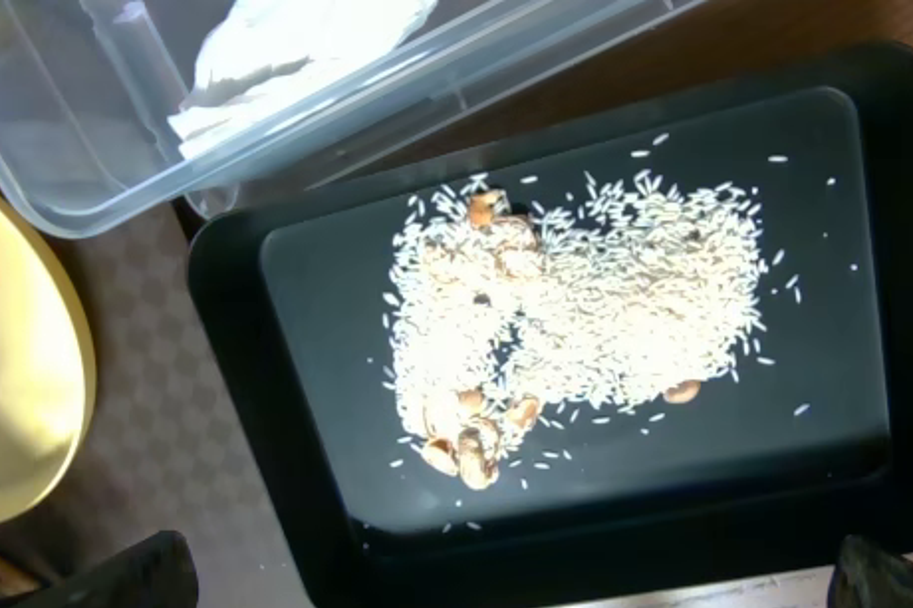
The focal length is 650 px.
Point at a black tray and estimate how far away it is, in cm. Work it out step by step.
Position in the image: (723, 497)
Endpoints: (551, 130), (668, 586)
Apparent size = √((668 − 551)² + (586 − 130)²) = 471 px
Physical size ≈ 19.1 cm
Depth = focal length × physical size ÷ apparent size = 650 × 19.1 ÷ 471 = 26.4 cm
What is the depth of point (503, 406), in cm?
28.6
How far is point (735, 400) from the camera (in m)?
0.28
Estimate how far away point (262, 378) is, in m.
0.28
